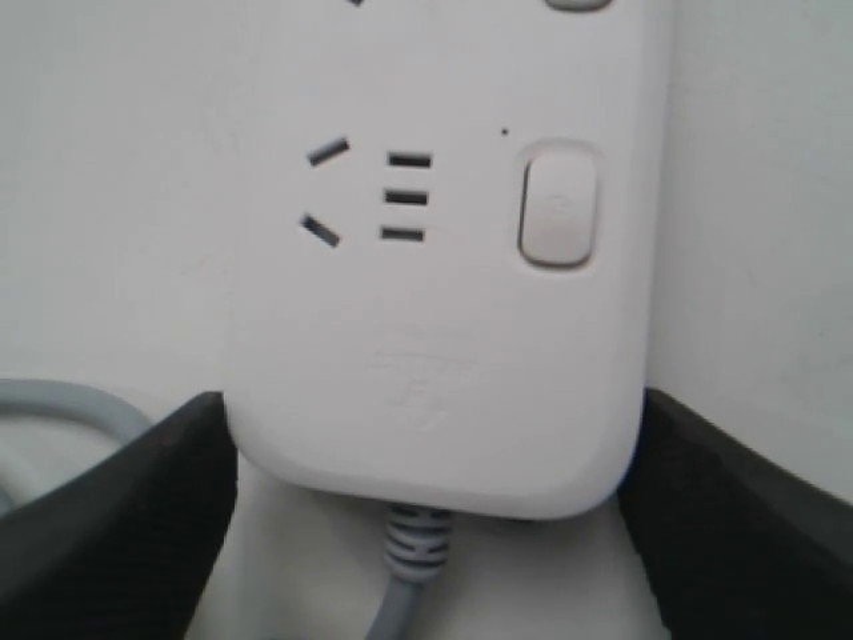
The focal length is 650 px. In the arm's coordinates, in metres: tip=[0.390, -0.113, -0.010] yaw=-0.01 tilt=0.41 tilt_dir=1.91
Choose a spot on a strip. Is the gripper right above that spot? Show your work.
Strip: at (427, 322)
Going straight down, the gripper lands at: (433, 465)
Gap right in the image ≈ 0.002 m
Gap up in the image ≈ 0.027 m
Image right, in the arm's axes = (cos(yaw), sin(yaw)) = (cos(-0.01), sin(-0.01)) = (1.000, -0.010)
Image up, in the arm's axes = (-sin(yaw), cos(yaw)) = (0.010, 1.000)
Move = gap right × image right + gap up × image up = 0.002 × (1.000, -0.010) + 0.027 × (0.010, 1.000) = (0.002, 0.027) m
Goal = tip + move = (0.390, -0.113) + (0.002, 0.027) = (0.392, -0.086) m
Distance to move = √(0.002² + 0.027²) = 0.027 m
Lined up (within 0.02 m)? 0.027 ≥ 0.02, so no
